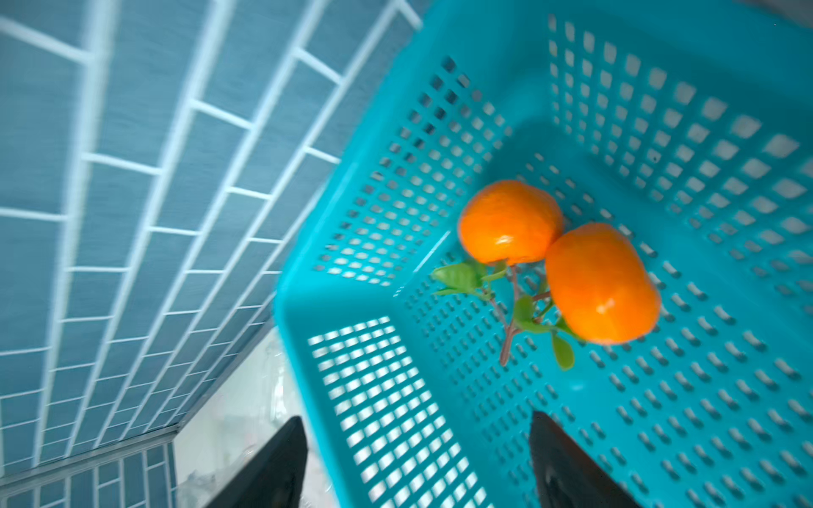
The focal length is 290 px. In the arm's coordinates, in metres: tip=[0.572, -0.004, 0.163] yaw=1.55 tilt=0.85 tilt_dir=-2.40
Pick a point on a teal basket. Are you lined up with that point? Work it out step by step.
Teal basket: at (642, 106)
Going straight down, the gripper lands at: (534, 358)
Error right in the image ≈ 0.067 m
Error up in the image ≈ 0.124 m
Image right, in the arm's axes = (cos(yaw), sin(yaw)) = (cos(1.55), sin(1.55)) = (0.021, 1.000)
Image up, in the arm's axes = (-sin(yaw), cos(yaw)) = (-1.000, 0.021)
Move = error right × image right + error up × image up = 0.067 × (0.021, 1.000) + 0.124 × (-1.000, 0.021) = (-0.123, 0.070) m
Target = tip + move = (0.572, -0.004) + (-0.123, 0.070) = (0.449, 0.066) m
Distance to move = √((-0.123)² + 0.070²) = 0.142 m
Lined up (within 0.02 m)? 0.142 ≥ 0.02, so no
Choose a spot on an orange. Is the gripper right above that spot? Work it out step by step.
Orange: at (605, 295)
Going straight down, the gripper lands at: (534, 358)
Error right in the image ≈ 0.049 m
Error up in the image ≈ 0.041 m
Image right, in the arm's axes = (cos(yaw), sin(yaw)) = (cos(1.55), sin(1.55)) = (0.021, 1.000)
Image up, in the arm's axes = (-sin(yaw), cos(yaw)) = (-1.000, 0.021)
Move = error right × image right + error up × image up = 0.049 × (0.021, 1.000) + 0.041 × (-1.000, 0.021) = (-0.040, 0.050) m
Target = tip + move = (0.572, -0.004) + (-0.040, 0.050) = (0.532, 0.046) m
Distance to move = √((-0.040)² + 0.050²) = 0.064 m
Lined up (within 0.02 m)? 0.064 ≥ 0.02, so no
